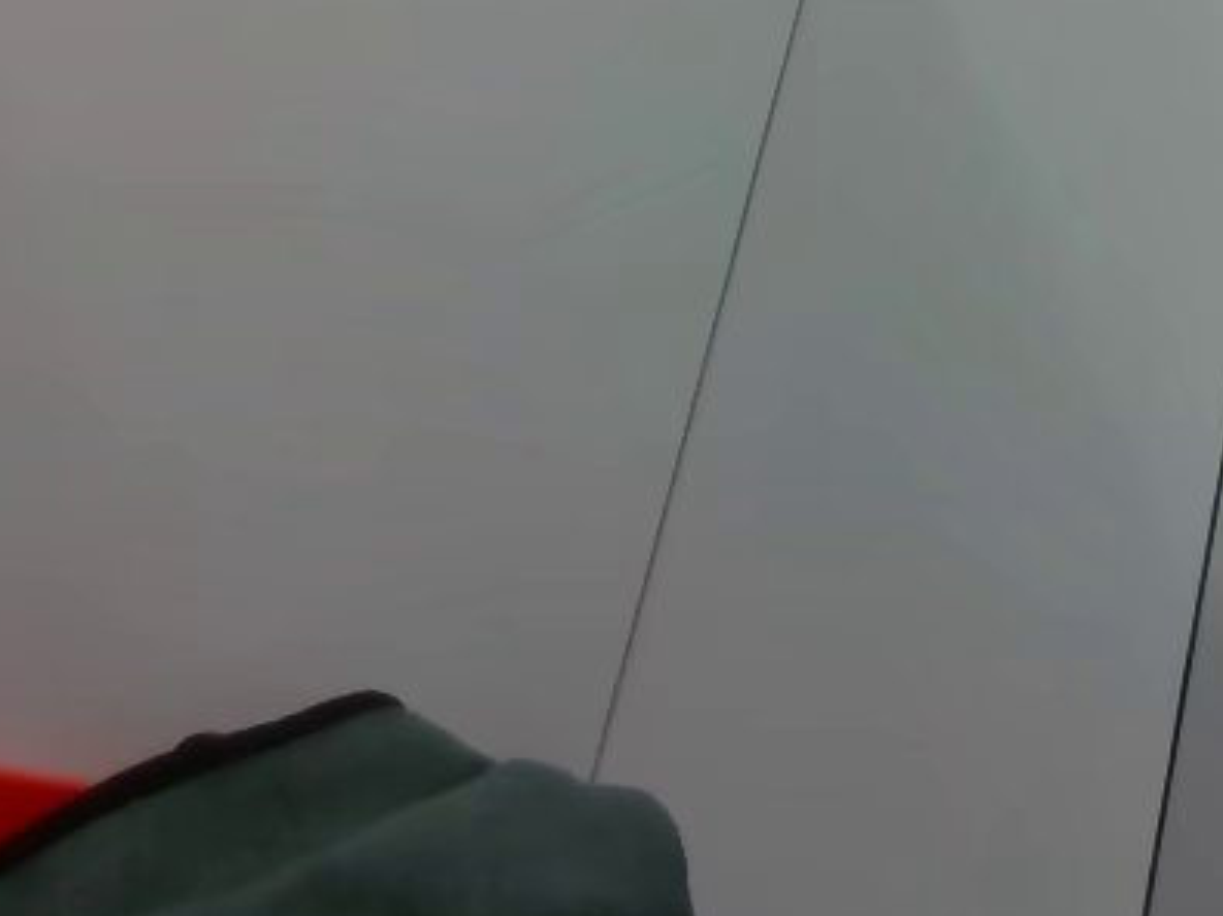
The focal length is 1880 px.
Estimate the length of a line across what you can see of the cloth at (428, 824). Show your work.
Physical size ≈ 14.8 cm
Edges: (38, 824), (673, 824)
Size in the image = 673 − 38 = 635 px
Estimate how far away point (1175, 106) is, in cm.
93.4
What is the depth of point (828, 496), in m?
0.721
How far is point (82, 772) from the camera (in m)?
0.471
